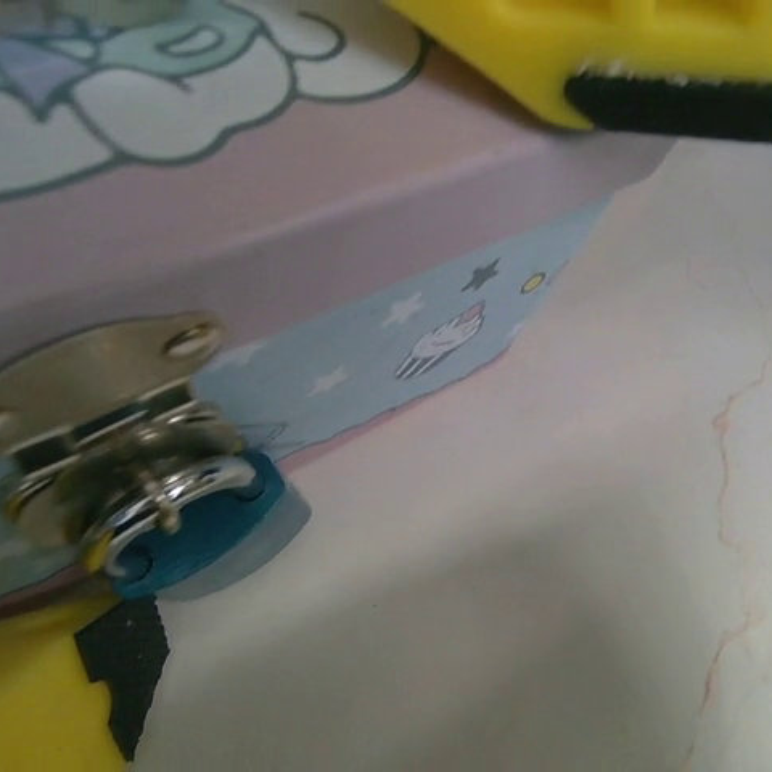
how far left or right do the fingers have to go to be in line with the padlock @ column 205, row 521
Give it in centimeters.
That's 3.4 cm left.
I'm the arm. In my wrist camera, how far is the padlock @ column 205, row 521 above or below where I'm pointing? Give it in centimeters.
Looks like 2.2 cm up.
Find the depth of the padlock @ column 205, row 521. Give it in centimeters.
About 7.9 cm from the camera.
